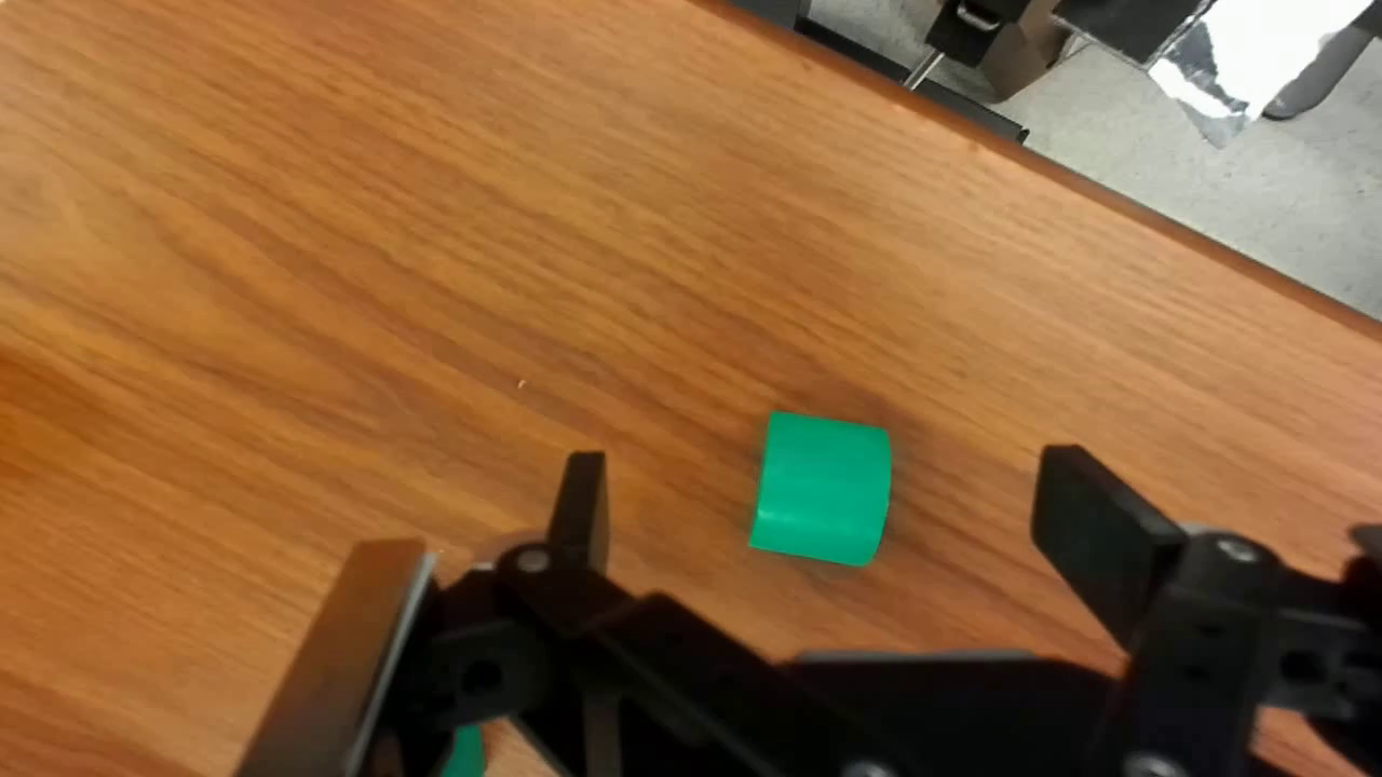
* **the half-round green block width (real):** 3.1 centimeters
